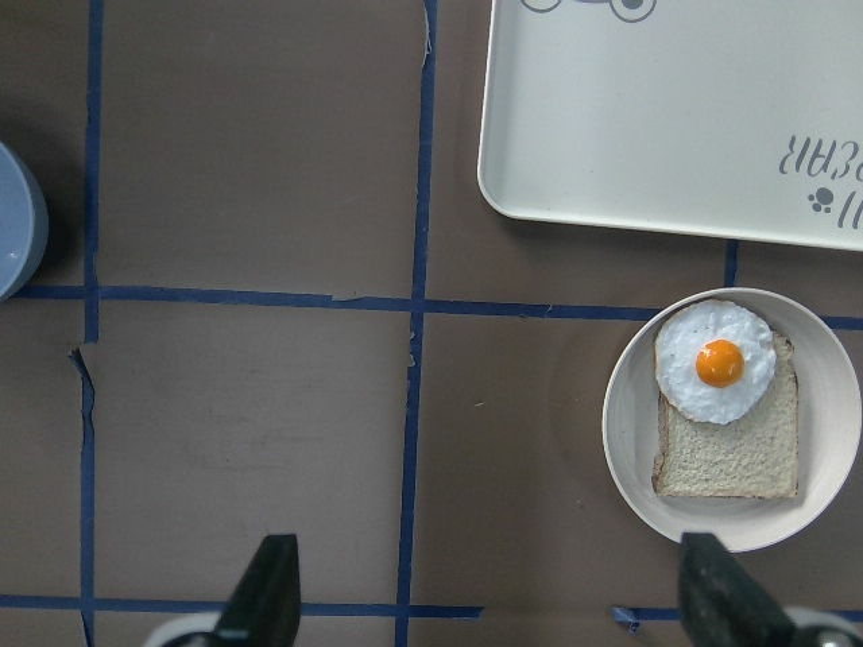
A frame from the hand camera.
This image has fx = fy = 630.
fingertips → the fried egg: 353 millimeters
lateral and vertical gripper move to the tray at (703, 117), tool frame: 187 millimeters to the right / 178 millimeters up
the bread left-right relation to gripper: right
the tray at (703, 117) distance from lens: 472 millimeters
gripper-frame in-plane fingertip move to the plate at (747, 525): 225 millimeters to the right / 131 millimeters down
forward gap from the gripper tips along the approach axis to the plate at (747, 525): 308 millimeters
